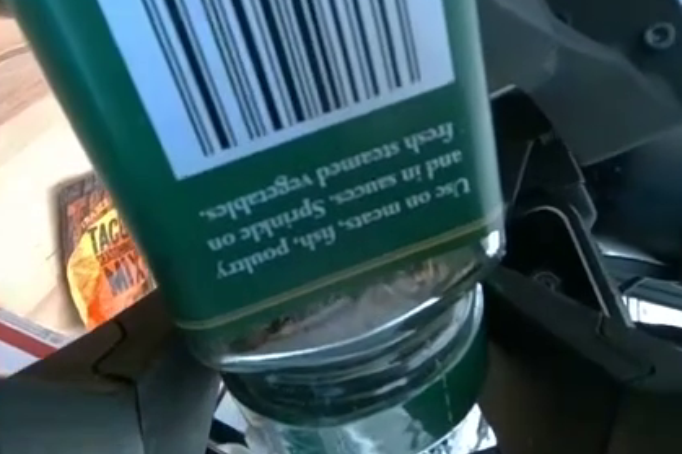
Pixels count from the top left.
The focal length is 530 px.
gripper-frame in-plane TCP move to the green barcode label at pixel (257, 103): Left 1.4 cm, up 4.4 cm
